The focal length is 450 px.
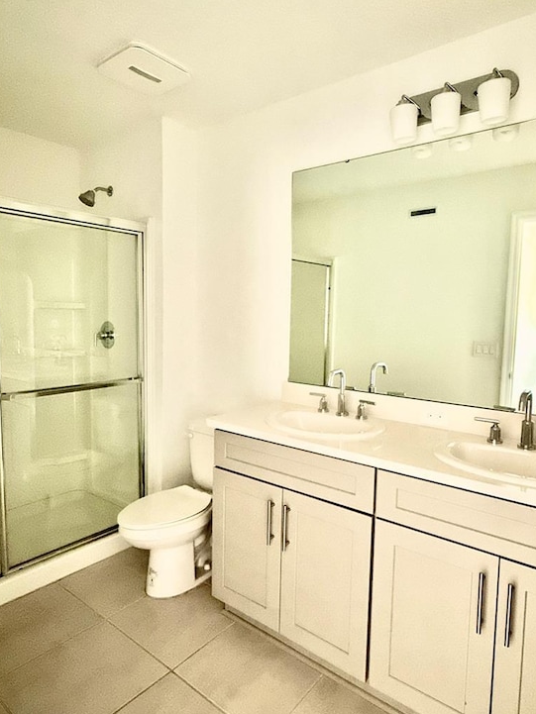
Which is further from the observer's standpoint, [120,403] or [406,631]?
[120,403]

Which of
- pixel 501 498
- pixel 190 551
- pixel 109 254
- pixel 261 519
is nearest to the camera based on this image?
pixel 501 498

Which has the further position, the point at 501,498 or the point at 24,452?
the point at 24,452

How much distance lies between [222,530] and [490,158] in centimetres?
183

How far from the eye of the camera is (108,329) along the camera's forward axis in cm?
265

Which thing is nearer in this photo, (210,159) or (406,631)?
(406,631)

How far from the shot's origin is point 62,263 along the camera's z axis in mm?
2475

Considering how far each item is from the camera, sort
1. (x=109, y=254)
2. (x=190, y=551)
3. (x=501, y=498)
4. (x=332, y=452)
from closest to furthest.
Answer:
(x=501, y=498) → (x=332, y=452) → (x=190, y=551) → (x=109, y=254)

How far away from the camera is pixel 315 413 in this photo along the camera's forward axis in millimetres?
2038

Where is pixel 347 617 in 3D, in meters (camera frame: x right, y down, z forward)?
(0.27, 0.88, 1.53)

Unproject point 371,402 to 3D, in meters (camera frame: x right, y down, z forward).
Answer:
(0.45, 0.20, 1.96)

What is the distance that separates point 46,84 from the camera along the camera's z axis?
2.12 meters

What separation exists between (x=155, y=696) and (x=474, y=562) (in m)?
1.19

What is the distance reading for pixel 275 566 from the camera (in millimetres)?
1732

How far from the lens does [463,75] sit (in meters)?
1.67

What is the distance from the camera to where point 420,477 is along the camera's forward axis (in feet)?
4.38

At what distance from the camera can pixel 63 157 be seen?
293cm

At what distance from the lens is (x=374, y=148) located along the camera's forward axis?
194 cm

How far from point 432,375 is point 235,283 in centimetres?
117

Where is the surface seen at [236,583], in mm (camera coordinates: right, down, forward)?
(-129, 941, 1890)

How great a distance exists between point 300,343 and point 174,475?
1.16 metres

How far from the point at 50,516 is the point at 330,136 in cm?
243

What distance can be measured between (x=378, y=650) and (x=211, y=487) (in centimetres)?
114
